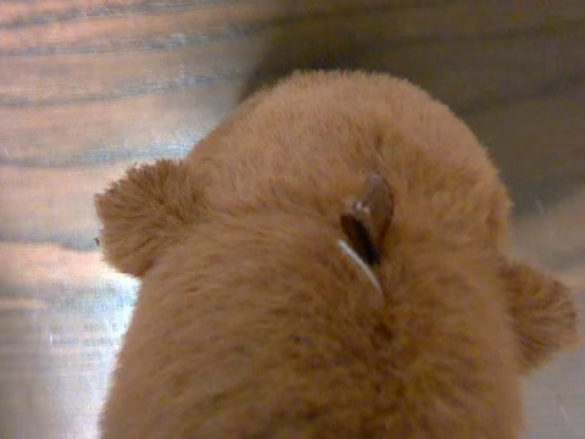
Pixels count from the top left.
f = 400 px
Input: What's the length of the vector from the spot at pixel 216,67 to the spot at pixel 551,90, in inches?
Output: 3.3 inches
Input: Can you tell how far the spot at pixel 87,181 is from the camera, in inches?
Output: 4.4 inches
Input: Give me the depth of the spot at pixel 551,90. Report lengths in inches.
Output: 3.8 inches
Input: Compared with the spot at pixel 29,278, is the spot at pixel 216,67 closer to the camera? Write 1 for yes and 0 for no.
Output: 1
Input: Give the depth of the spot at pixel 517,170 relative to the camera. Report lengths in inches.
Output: 4.1 inches
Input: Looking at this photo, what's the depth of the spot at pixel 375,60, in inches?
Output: 3.8 inches
